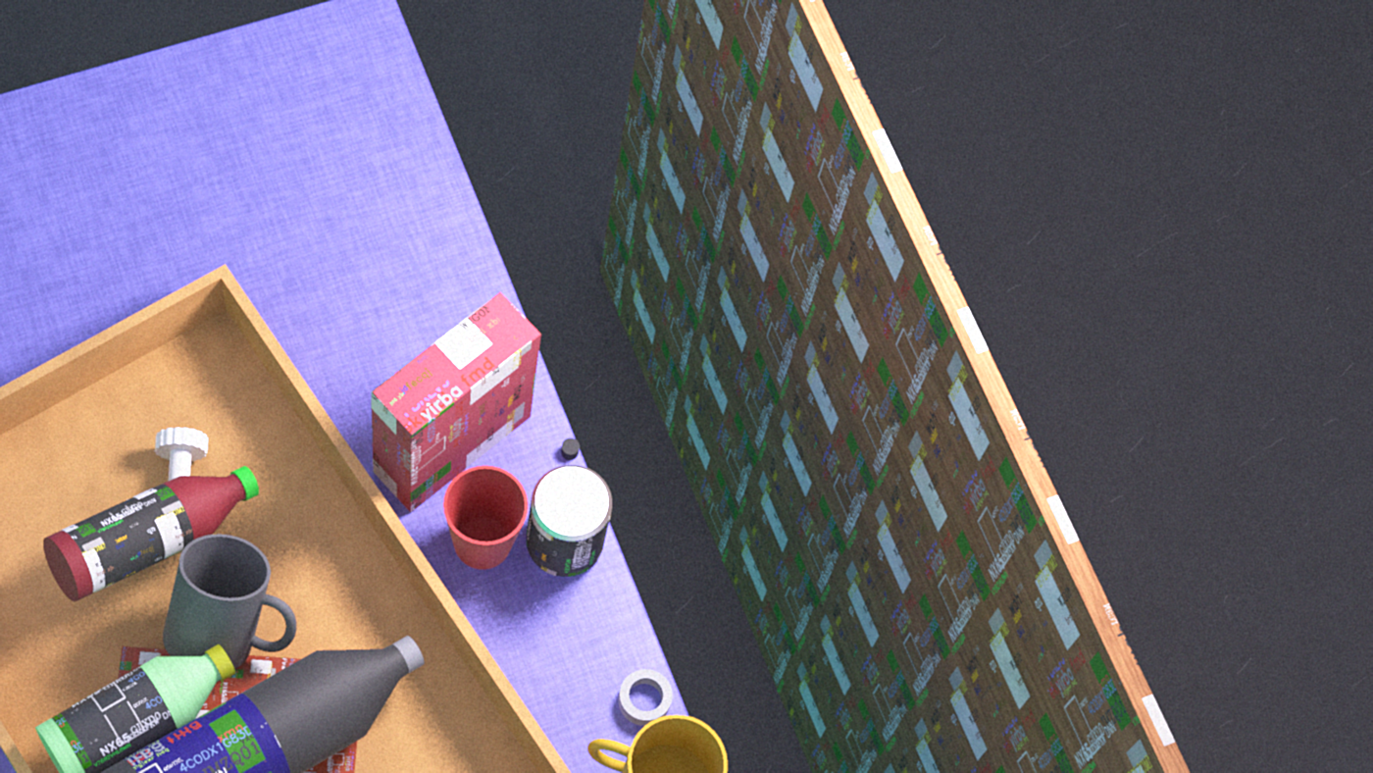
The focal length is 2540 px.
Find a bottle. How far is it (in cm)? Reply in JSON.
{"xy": [132, 711], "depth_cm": 218.7}
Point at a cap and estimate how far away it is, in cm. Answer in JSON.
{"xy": [570, 448], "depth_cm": 242.5}
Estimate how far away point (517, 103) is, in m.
3.63
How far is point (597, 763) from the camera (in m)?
2.32
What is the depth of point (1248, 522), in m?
3.49
